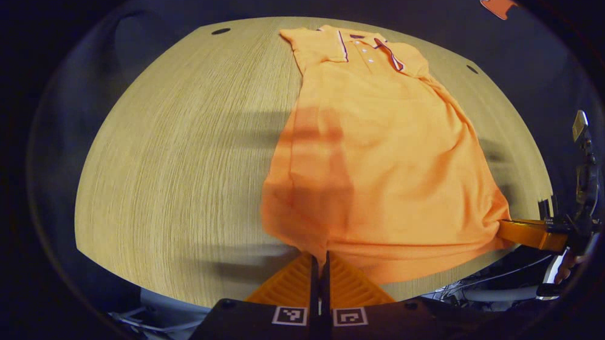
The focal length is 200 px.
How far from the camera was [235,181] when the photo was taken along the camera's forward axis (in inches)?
7.25

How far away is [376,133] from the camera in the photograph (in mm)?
212

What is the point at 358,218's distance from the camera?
0.163m

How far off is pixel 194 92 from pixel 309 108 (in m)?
0.181

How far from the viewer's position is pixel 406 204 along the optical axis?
16.9 centimetres

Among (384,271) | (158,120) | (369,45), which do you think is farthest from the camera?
(369,45)

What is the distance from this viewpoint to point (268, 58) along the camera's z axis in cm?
29.0

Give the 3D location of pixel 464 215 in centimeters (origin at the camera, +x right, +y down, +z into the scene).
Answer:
(18.7, 5.9, 16.2)

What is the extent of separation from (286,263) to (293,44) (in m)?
0.413

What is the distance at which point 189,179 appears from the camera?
0.181 m

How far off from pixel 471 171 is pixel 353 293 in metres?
0.234

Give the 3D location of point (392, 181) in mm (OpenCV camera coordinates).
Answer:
(91, 13, 181)

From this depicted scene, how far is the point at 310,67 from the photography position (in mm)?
271

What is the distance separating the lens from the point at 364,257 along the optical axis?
0.149m

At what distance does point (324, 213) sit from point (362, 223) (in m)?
0.036

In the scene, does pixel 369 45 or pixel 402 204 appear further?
pixel 369 45

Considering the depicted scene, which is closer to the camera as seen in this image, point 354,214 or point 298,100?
point 354,214

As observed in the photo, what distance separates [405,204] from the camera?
170 millimetres

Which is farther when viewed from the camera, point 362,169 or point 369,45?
point 369,45

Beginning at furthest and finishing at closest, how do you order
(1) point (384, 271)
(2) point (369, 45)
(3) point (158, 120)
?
(2) point (369, 45) > (3) point (158, 120) > (1) point (384, 271)

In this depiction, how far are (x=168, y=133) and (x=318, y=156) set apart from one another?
0.196 meters

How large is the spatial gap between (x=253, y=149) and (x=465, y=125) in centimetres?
32.0

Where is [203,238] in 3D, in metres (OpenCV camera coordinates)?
(-0.095, 0.072, 0.157)
